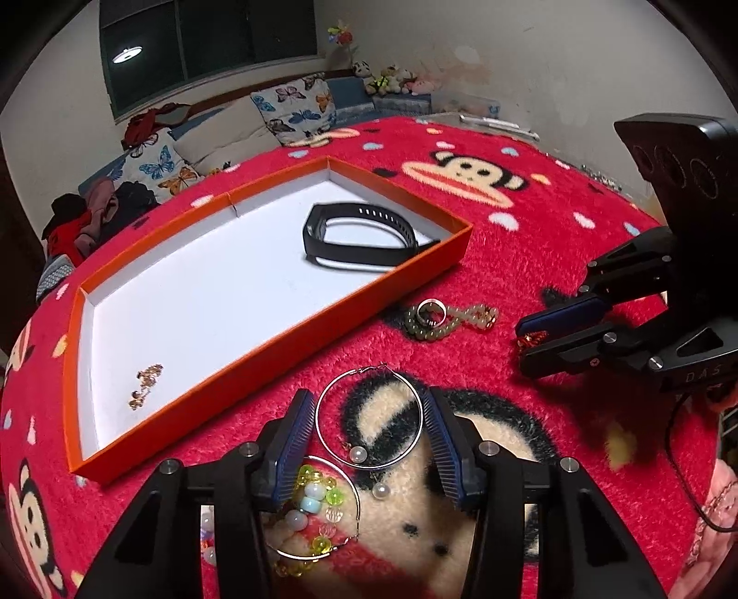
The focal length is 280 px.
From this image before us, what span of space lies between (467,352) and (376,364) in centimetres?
5.1

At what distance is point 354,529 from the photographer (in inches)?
3.79

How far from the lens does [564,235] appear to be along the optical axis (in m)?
0.228

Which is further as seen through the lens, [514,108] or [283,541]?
[514,108]

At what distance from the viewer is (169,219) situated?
276 mm

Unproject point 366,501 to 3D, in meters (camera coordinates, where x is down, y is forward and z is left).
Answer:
(0.078, 0.104, 0.001)

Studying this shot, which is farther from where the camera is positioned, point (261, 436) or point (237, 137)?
point (237, 137)

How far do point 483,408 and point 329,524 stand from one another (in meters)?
0.091

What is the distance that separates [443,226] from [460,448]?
16.4 cm

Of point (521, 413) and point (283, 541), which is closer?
point (283, 541)

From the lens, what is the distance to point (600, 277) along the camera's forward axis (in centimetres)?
12.5

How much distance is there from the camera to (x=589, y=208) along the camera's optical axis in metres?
0.264

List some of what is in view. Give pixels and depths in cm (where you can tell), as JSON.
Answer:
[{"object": "white floor", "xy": [207, 299], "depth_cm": 17.9}, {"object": "red plush monkey-print cloth", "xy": [530, 257], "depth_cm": 20.7}, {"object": "black rubber wristband", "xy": [360, 242]}, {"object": "silver ring", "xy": [442, 317]}, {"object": "colourful beaded bracelet", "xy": [313, 507]}]

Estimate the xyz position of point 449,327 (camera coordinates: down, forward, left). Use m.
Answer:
(0.004, 0.160, -0.046)

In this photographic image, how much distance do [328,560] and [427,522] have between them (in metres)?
0.046

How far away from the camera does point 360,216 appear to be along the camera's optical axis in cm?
22.3

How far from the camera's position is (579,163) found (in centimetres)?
40.7

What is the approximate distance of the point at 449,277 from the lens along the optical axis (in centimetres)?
19.3
